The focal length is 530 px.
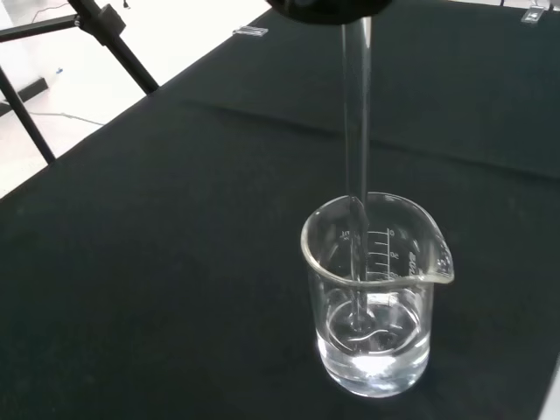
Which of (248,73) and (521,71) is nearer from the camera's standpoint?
(521,71)

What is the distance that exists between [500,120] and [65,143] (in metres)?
1.734

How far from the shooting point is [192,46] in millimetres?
2384

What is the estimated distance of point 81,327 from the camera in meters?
0.365

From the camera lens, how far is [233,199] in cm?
44.9

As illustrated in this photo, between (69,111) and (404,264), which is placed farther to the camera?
(69,111)

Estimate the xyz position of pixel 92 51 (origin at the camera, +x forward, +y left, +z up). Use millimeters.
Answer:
(2542, 896, 754)

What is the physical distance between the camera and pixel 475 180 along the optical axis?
16.91 inches

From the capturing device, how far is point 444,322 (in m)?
0.332

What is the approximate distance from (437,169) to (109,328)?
28.3 centimetres

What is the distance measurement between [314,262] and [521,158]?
272 millimetres

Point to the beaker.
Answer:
[376,298]

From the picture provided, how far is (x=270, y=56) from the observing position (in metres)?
0.649

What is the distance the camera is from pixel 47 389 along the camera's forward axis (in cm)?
33.1

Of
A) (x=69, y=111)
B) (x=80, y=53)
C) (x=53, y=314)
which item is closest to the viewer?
(x=53, y=314)

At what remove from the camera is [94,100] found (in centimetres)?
214.6

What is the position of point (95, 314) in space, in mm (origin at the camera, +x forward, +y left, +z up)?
(372, 129, -72)

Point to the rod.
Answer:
(354, 131)

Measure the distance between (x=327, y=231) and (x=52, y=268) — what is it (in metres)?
0.239
